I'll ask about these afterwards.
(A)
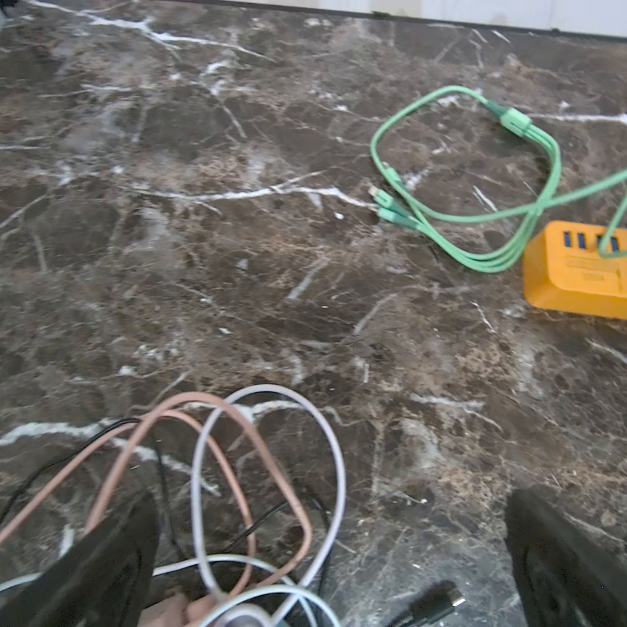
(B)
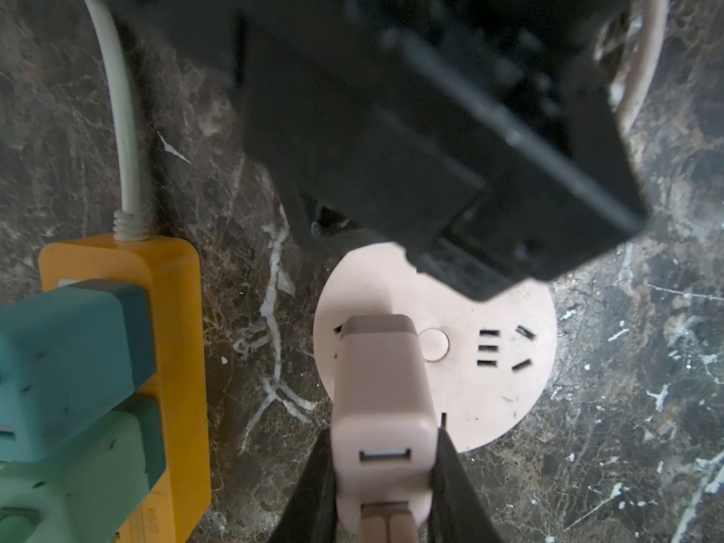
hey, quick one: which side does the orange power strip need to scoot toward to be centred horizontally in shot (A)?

Left.

